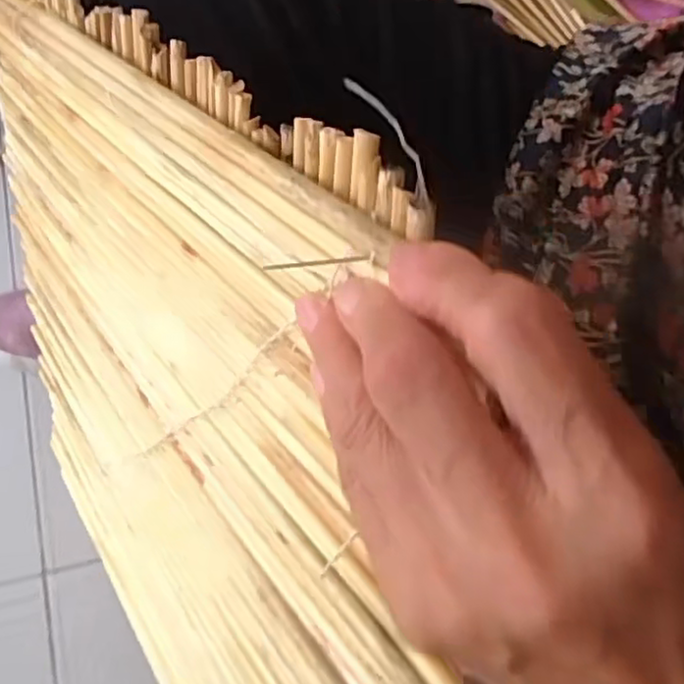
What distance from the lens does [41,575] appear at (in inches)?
27.74

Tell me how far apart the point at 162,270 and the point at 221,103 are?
0.104 metres

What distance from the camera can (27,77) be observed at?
0.397 metres

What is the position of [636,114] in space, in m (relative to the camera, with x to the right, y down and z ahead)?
(0.146, -0.118, 0.345)

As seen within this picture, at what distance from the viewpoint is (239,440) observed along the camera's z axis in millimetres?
312

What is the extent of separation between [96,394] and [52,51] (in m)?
0.241

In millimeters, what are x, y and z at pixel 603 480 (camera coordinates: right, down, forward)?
(50, 25, 148)

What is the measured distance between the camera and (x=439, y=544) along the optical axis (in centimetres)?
17.0

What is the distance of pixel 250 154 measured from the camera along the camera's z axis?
0.231 m

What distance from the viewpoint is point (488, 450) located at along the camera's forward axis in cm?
15.5

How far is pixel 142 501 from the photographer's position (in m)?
0.474

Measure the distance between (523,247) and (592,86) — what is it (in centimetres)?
9.9

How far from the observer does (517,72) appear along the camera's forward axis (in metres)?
0.453

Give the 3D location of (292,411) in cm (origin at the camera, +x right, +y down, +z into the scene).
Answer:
(-2.1, 2.3, 27.0)

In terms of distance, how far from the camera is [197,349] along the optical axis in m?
0.319
